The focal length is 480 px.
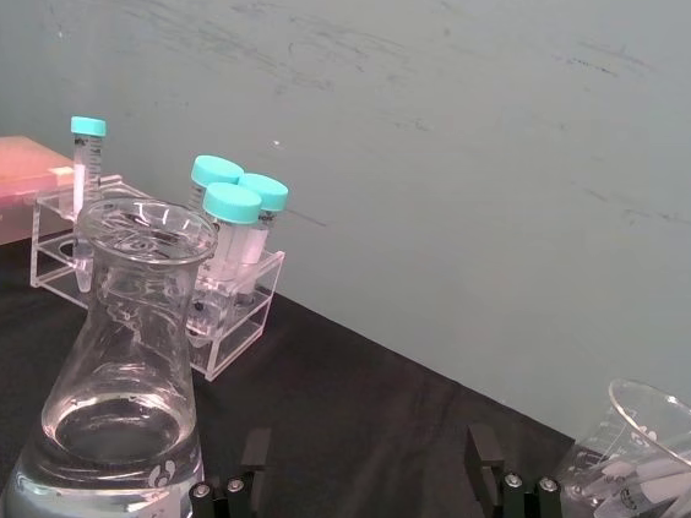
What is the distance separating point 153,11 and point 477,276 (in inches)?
23.47

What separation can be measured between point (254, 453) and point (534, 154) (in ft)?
1.825

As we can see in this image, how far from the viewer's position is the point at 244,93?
0.688 m

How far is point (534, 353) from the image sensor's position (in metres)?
0.677

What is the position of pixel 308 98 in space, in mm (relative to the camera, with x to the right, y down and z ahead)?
(-51, -219, 662)

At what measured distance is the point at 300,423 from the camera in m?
0.320

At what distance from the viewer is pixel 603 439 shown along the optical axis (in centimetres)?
29.5

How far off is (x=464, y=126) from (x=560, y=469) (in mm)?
420

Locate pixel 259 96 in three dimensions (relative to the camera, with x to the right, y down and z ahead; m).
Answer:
(-0.122, -0.230, 0.683)

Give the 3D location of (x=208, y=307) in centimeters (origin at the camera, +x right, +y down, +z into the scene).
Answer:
(-8.7, 3.1, 30.4)

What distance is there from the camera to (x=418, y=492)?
306 mm

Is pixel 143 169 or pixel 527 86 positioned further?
pixel 143 169

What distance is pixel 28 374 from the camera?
279 mm

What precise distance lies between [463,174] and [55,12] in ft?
2.216

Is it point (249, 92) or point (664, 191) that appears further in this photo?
point (249, 92)

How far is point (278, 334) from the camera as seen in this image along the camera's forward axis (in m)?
0.387

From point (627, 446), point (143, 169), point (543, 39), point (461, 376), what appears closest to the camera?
point (627, 446)

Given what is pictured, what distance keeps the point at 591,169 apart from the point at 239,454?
51.9 centimetres

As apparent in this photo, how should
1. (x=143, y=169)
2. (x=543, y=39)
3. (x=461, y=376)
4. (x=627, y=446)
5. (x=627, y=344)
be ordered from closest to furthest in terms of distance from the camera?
1. (x=627, y=446)
2. (x=543, y=39)
3. (x=627, y=344)
4. (x=461, y=376)
5. (x=143, y=169)

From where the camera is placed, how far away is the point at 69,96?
2.579 ft

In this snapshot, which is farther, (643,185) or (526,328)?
(526,328)

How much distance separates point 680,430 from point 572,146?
0.385m

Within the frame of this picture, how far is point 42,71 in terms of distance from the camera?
78.9 centimetres
